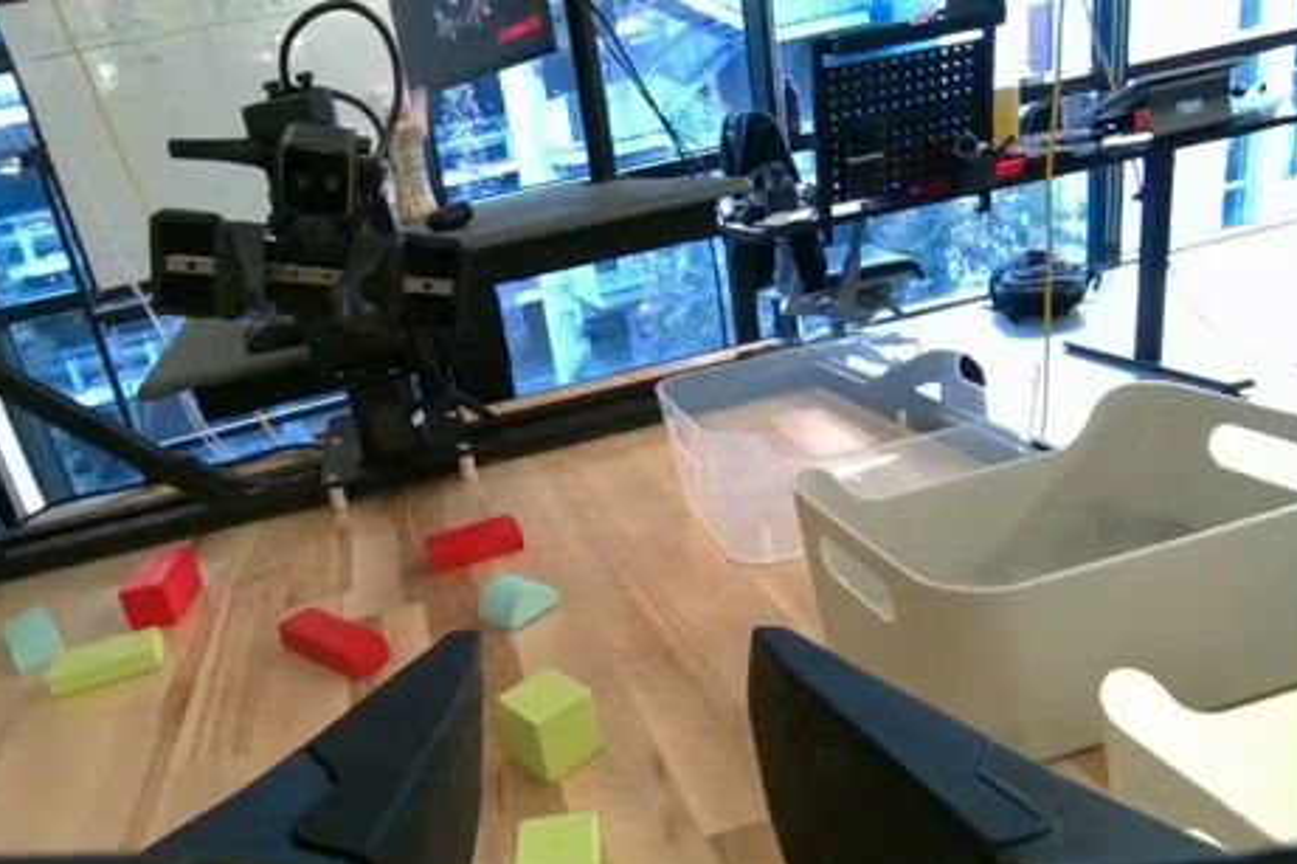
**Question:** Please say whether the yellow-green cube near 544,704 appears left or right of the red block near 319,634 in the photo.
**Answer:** right

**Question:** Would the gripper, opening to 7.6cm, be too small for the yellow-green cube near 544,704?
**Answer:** no

